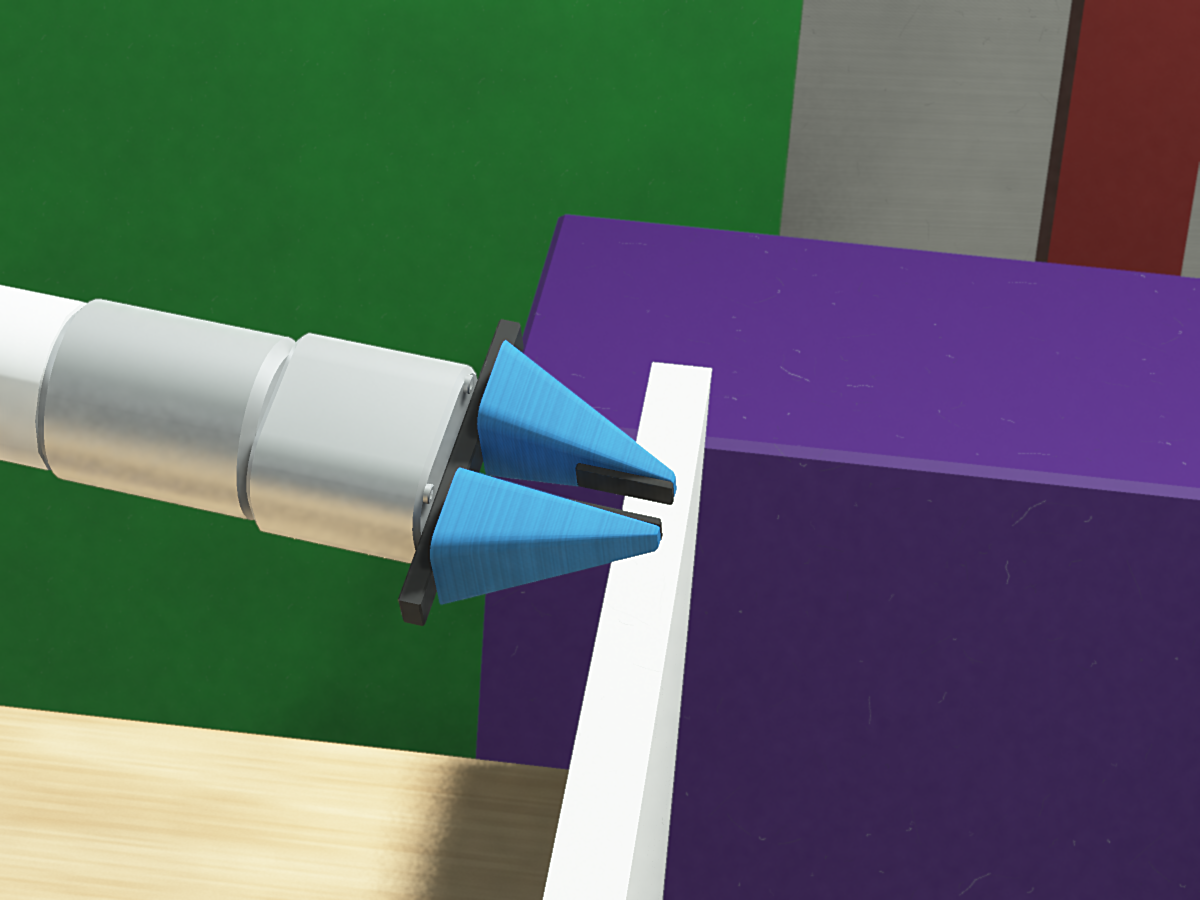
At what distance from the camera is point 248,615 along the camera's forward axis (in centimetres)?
194.7

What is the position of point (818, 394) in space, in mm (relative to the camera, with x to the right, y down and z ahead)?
(103, -26, 1459)

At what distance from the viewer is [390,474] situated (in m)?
0.773

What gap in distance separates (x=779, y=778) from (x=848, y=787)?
0.109 ft

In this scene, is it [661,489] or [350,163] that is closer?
[661,489]

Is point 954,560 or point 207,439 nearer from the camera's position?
point 207,439

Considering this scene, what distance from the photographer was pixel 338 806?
1072 mm

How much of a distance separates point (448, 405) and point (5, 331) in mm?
118

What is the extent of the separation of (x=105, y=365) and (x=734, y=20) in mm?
1002

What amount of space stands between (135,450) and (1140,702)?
0.761m

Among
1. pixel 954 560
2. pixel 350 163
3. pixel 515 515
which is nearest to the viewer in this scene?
pixel 515 515

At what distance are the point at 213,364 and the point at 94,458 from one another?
40mm

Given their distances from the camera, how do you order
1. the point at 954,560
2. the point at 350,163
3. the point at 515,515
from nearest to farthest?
1. the point at 515,515
2. the point at 954,560
3. the point at 350,163

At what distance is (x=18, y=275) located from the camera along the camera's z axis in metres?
1.859

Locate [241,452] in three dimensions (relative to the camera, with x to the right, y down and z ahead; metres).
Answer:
(-0.091, 0.001, 0.782)

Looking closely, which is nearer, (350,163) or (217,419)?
(217,419)

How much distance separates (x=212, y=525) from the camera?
1921 mm

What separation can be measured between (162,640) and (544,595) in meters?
0.573

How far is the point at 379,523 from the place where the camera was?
0.776m

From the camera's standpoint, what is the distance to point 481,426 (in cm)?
78.7

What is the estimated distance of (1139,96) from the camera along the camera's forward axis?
1998mm

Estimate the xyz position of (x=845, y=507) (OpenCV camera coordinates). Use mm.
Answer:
(113, 26, 1414)

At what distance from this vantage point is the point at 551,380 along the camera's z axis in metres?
0.792
